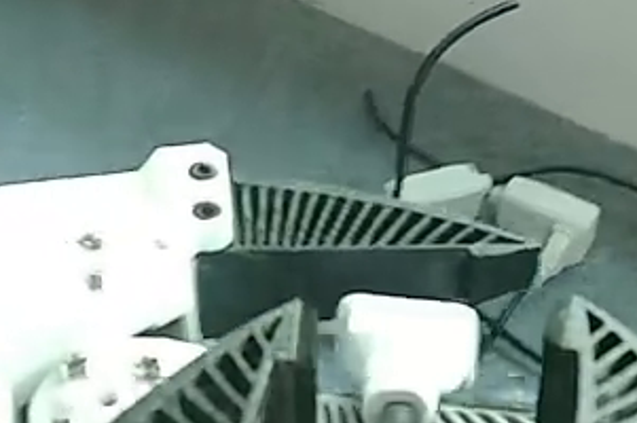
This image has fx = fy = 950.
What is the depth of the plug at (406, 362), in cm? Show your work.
Physical size ≈ 2.4 cm
Endpoints: (337, 355), (474, 370)
Apparent size = √((474 - 337)² + (370 - 355)²) = 138 px
Depth = focal length × physical size / apparent size = 950 × 2.4 / 138 = 16.5 cm
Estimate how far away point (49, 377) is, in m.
0.14
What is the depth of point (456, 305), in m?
0.17
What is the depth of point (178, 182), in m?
0.18
